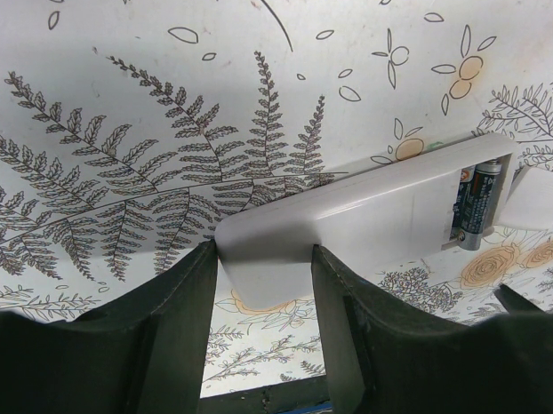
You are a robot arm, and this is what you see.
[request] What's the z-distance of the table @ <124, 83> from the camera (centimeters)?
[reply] 10.5 cm
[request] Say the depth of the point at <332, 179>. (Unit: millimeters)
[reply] 149 mm
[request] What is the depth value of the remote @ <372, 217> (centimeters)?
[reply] 14.4 cm
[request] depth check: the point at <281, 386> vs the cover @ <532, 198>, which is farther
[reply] the point at <281, 386>
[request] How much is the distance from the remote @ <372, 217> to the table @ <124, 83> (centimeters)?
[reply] 10.4 cm
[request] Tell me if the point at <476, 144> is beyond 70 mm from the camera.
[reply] yes
